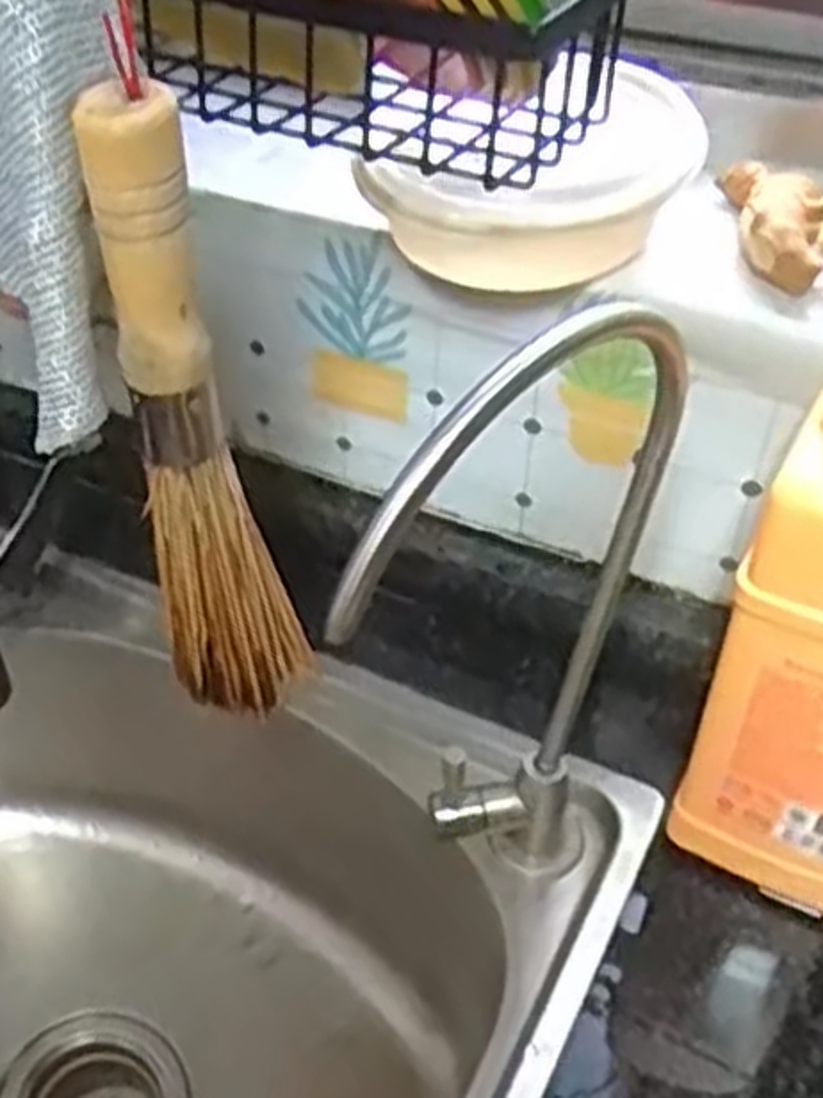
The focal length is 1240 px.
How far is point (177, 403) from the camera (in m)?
0.41
